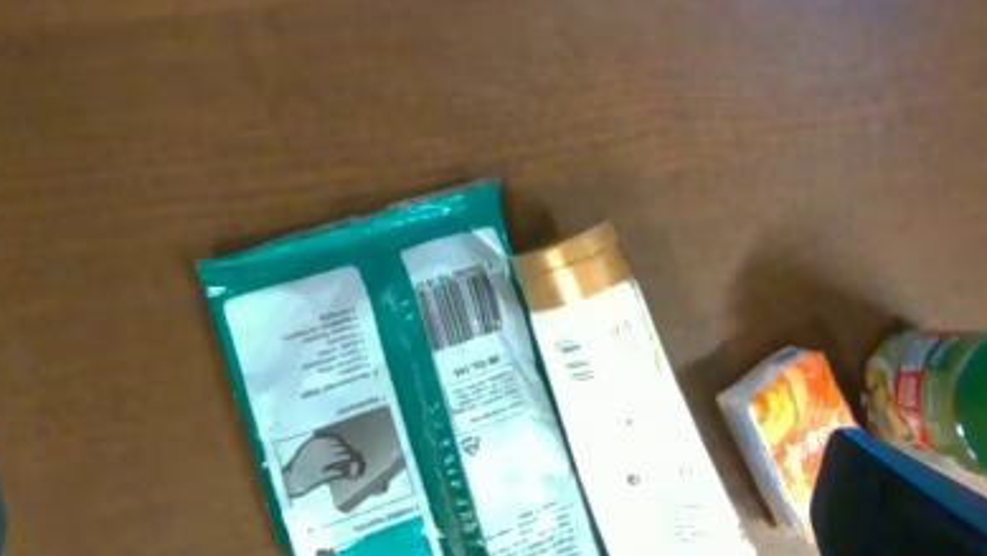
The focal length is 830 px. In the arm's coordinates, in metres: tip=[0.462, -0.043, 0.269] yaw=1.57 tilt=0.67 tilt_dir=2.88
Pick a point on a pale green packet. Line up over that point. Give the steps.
Pale green packet: pixel (424, 501)
Where the gripper would land: (288, 379)
Offset right in the picture ≈ 0.059 m
Offset up in the picture ≈ -0.051 m
Picture right, in the arm's axes = (cos(yaw), sin(yaw)) = (cos(1.57), sin(1.57)) = (0.001, 1.000)
Picture up, in the arm's axes = (-sin(yaw), cos(yaw)) = (-1.000, 0.001)
Move = offset right × picture right + offset up × picture up = 0.059 × (0.001, 1.000) + (-0.051) × (-1.000, 0.001) = (0.051, 0.059) m
Goal = tip + move = (0.462, -0.043) + (0.051, 0.059) = (0.513, 0.016) m
Distance to move = √(0.051² + 0.059²) = 0.078 m
Lined up already (within 0.02 m)? 0.078 ≥ 0.02, so no
